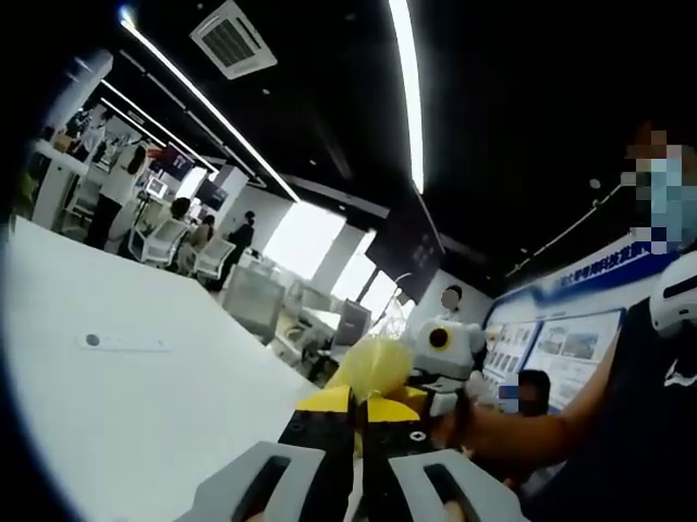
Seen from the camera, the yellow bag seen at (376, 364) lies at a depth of 12cm.
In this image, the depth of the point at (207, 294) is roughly 94cm.
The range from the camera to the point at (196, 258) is 224cm.
